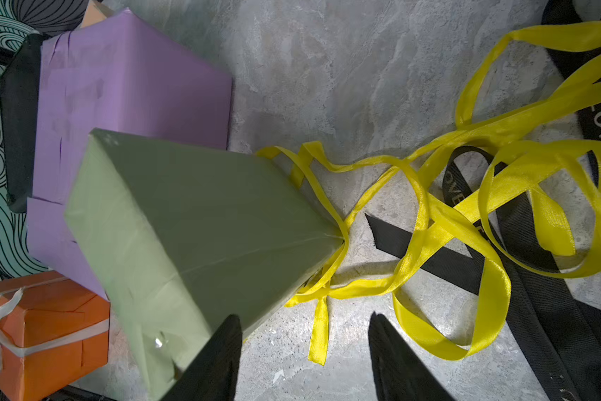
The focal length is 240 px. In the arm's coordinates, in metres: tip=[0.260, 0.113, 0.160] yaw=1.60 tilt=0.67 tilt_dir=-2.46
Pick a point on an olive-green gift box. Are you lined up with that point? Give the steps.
Olive-green gift box: at (193, 232)
Spot straight below the gripper: (369, 254)
Gap right in the image ≈ -0.067 m
Gap up in the image ≈ 0.032 m
Image right, in the arm's axes = (cos(yaw), sin(yaw)) = (cos(1.60), sin(1.60)) = (-0.029, 1.000)
Image up, in the arm's axes = (-sin(yaw), cos(yaw)) = (-1.000, -0.029)
Move = gap right × image right + gap up × image up = -0.067 × (-0.029, 1.000) + 0.032 × (-1.000, -0.029) = (-0.030, -0.068) m
Target = tip + move = (0.260, 0.113) + (-0.030, -0.068) = (0.230, 0.045) m
Distance to move = √((-0.030)² + (-0.068)²) = 0.074 m
Lined up (within 0.02 m)? 0.074 ≥ 0.02, so no
